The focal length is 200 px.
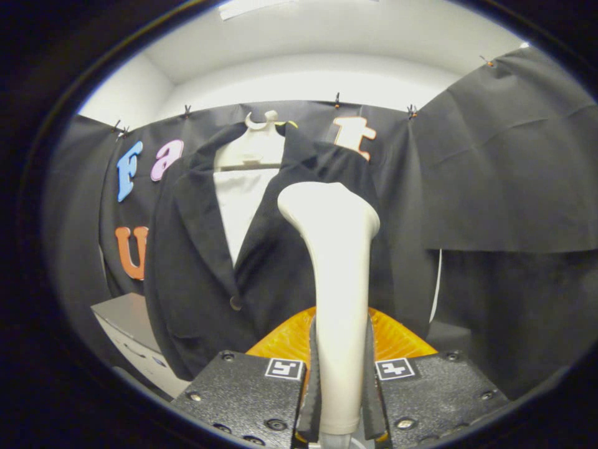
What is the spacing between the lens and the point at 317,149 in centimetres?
31.8

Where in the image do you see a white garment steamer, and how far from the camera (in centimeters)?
(334, 268), 11.5 centimeters

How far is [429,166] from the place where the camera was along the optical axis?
2.121 ft

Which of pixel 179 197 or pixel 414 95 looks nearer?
pixel 179 197

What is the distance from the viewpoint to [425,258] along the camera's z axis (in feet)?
2.226

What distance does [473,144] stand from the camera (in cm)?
39.7

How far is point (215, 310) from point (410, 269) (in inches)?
28.18

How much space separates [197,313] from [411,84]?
132.1cm

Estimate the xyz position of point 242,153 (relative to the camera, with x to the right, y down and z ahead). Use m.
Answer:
(-0.109, -0.143, 0.331)

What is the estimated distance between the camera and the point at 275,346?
0.287ft

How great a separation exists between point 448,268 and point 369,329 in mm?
771

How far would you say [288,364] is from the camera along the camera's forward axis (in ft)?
0.217

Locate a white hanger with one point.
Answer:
[255,146]

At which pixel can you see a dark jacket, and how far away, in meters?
(215, 262), 0.259 meters

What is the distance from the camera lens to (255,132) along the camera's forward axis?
1.133 feet

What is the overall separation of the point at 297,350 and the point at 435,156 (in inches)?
32.55

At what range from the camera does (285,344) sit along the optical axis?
90 mm

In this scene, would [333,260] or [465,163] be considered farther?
[465,163]

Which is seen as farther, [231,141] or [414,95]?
[414,95]

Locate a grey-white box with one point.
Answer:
[127, 331]

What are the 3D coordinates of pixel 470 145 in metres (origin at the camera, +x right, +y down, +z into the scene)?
(0.525, -0.304, 0.413)
